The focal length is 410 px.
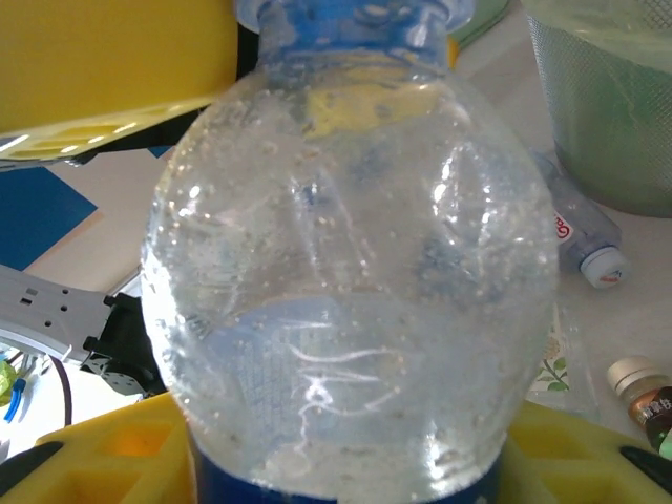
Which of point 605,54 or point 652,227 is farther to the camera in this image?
point 652,227

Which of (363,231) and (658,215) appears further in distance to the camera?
(658,215)

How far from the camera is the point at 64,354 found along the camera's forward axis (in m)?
0.377

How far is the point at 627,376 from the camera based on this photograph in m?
0.280

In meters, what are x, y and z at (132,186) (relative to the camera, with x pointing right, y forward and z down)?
(-0.325, 0.663, -0.106)

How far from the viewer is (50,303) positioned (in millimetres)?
376

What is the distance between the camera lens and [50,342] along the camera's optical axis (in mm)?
370

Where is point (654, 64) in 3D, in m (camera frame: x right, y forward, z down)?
(0.185, 0.236, -0.108)

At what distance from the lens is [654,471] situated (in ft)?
0.189

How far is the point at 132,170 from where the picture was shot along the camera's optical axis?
0.650 m

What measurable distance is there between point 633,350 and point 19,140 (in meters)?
0.386

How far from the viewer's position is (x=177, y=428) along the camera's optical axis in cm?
6.8

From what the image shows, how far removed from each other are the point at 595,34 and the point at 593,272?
177mm

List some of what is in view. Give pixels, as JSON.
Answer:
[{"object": "clear bottle", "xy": [347, 273]}]

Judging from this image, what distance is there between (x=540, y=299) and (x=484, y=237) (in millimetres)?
12

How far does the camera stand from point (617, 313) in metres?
0.333

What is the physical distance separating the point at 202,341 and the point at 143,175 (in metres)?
0.692

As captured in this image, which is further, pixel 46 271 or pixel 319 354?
pixel 46 271
